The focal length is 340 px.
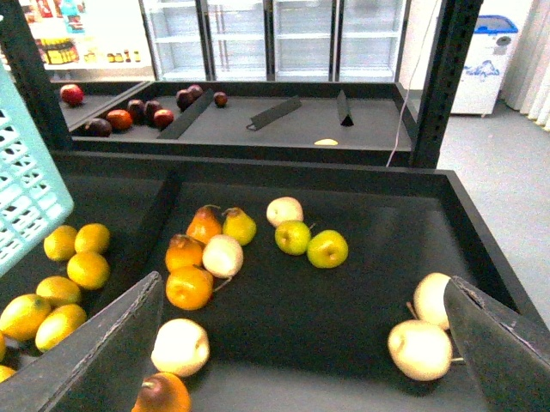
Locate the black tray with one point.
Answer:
[284,339]

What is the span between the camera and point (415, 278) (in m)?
0.664

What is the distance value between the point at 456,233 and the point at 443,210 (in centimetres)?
9.1

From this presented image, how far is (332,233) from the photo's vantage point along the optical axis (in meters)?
0.682

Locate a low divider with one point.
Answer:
(146, 236)

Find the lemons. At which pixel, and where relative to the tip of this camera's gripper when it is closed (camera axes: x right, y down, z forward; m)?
(89, 268), offset (-0.353, 0.086, 0.532)

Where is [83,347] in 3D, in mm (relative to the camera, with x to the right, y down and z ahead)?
(-39, 28, 68)

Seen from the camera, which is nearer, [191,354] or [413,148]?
[191,354]

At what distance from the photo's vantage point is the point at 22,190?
1.173ft

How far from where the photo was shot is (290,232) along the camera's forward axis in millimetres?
693

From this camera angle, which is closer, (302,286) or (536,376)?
(536,376)

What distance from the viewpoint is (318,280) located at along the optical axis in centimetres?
66.4

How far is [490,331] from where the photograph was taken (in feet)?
0.264

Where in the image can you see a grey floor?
(506,163)

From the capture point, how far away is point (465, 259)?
0.693 meters

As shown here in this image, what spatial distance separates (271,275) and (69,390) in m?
0.620

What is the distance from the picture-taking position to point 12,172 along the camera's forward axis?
345 mm

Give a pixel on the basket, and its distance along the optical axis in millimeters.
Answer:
(27, 206), 368 millimeters

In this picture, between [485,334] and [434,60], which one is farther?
[434,60]

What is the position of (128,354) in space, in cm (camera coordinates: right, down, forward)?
(-3.4, 3.4, 7.9)

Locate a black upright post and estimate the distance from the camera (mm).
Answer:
[443,77], 773 mm

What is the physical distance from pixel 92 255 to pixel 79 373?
679 millimetres
